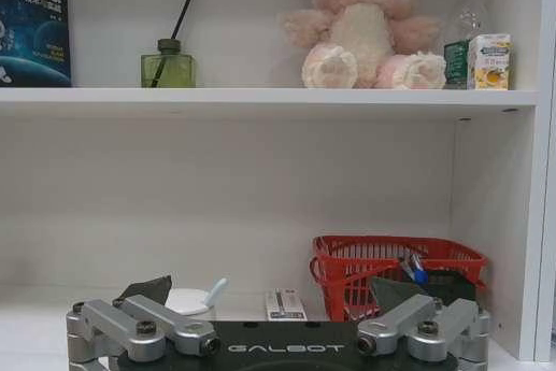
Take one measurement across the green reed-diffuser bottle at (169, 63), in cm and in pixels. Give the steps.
Real size ≈ 9.4 cm
Edges: (141, 63), (195, 63)
Size in pixels = 195 - 141 = 54 px
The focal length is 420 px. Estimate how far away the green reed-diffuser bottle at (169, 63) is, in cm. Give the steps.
Depth = focal length · real size / size in pixels = 420 · 9.4 / 54 = 73.1 cm
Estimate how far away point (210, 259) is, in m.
0.776
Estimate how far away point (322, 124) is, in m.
0.747
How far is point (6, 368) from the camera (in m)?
0.465
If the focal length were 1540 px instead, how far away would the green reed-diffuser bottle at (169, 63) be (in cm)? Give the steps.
Depth = focal length · real size / size in pixels = 1540 · 9.4 / 54 = 268.1 cm
